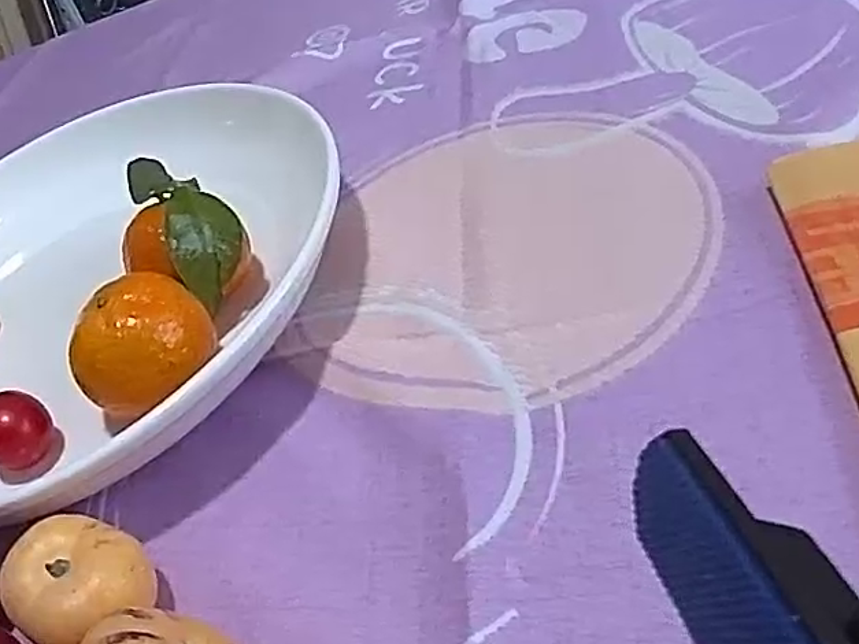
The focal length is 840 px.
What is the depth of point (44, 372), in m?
0.315
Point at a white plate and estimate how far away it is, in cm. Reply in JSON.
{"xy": [40, 221], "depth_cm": 41.4}
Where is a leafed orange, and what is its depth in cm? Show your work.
Position in the image: (147, 333)
Edge pixels: (85, 392), (186, 291)
Size in pixels = √((186 − 85)² + (392 − 291)²) = 143 px
True size ≈ 4.6 cm
Distance from the camera = focal length × true size / size in pixels = 840 × 4.6 / 143 = 27.0 cm
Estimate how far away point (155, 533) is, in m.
0.239
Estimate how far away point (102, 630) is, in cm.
16.5
